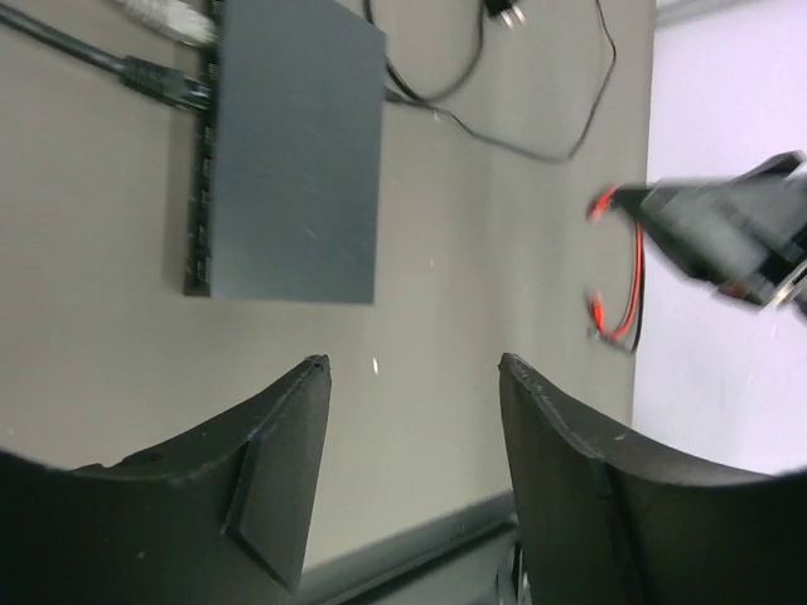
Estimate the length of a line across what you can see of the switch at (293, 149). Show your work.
True span: about 9.7 cm
Edge pixels: (198, 145), (379, 154)
Apparent span = sqrt((379 - 198)^2 + (154 - 145)^2) = 181 px
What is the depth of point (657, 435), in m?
0.760
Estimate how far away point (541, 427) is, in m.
0.098
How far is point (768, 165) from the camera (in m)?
0.329
